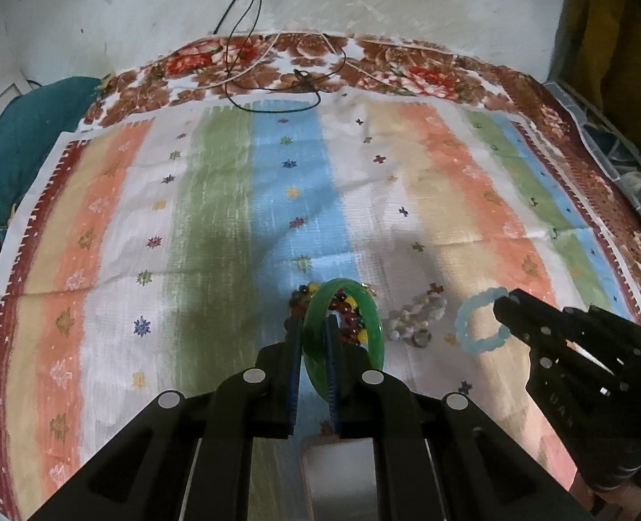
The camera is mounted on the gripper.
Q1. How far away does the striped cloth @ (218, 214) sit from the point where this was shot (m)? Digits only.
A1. 0.333

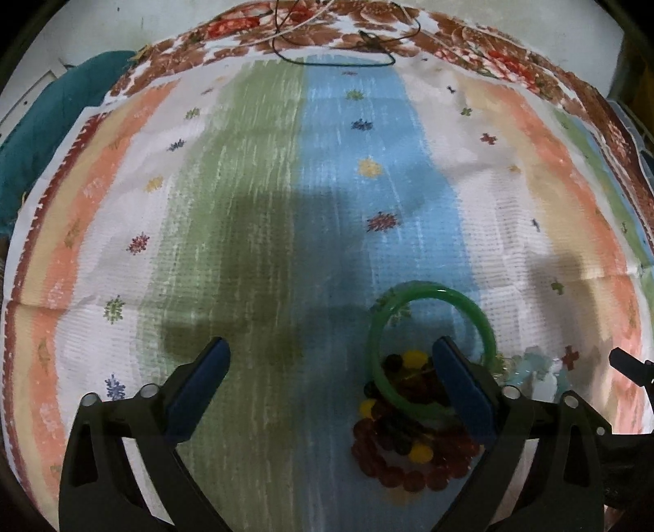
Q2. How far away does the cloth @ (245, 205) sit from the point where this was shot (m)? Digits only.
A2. 0.167

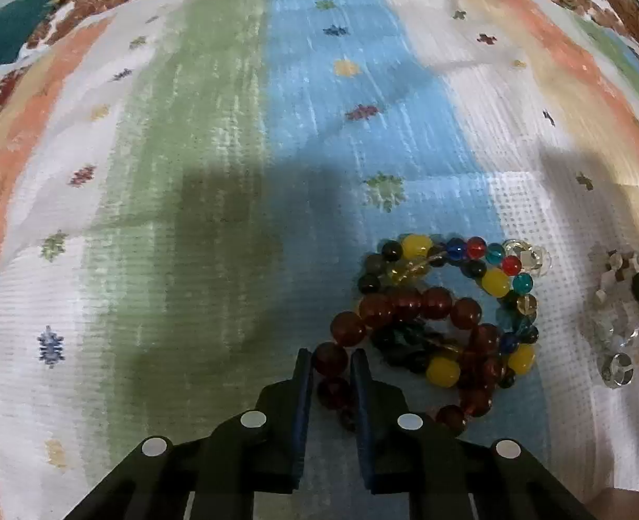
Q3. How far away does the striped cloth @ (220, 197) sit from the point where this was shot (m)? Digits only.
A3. 0.156

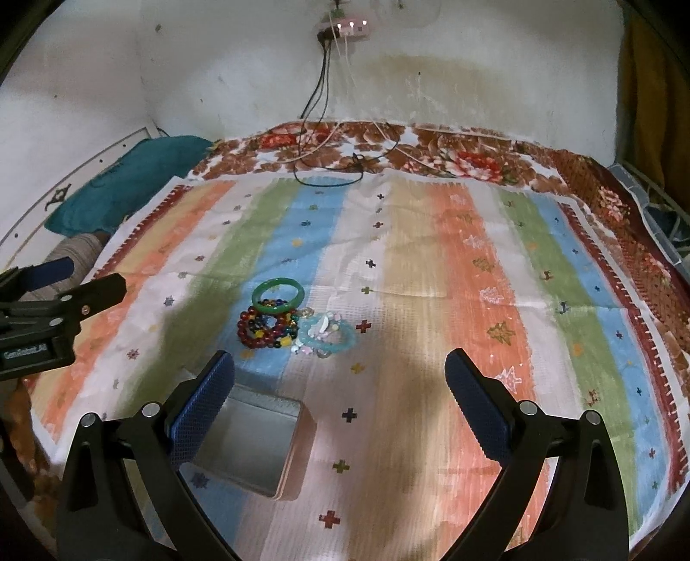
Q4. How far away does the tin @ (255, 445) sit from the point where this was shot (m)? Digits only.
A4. 0.228

